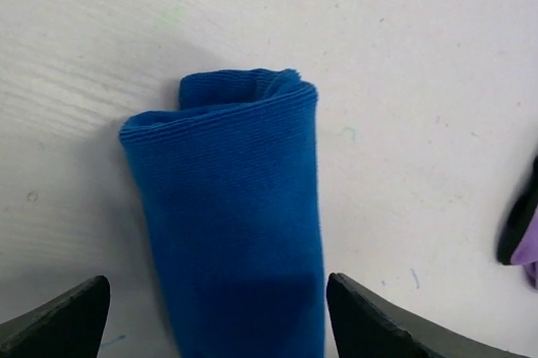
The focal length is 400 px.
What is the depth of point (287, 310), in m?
0.155
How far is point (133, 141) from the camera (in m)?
0.139
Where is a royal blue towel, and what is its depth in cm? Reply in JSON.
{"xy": [224, 166], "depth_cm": 13.6}
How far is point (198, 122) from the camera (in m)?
0.131
